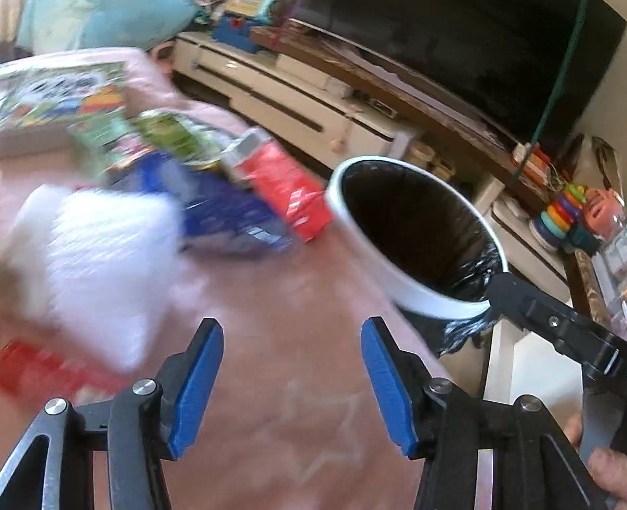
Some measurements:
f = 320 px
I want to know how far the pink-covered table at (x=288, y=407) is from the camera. Roughly 0.164 meters.
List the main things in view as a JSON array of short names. ["gripper", "pink cover", "bubble wrap", "blue wrapper", "red wrapper", "green wrapper", "lined bin", "dark screen", "stand", "stacking rings", "hand"]
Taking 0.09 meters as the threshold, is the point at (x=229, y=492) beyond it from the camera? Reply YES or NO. YES.
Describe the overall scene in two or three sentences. A black gripper with blue pads is over a pink-covered surface holding colorful wrappers and some bubble wrap. A white bin with a black liner stands beside it. Behind are a large dark screen on a long wooden stand and a stack of colored rings.
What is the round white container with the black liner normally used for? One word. Trash
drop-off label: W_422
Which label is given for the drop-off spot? It's W_422
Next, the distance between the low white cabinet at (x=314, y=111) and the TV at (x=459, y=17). Roughly 0.604 meters.
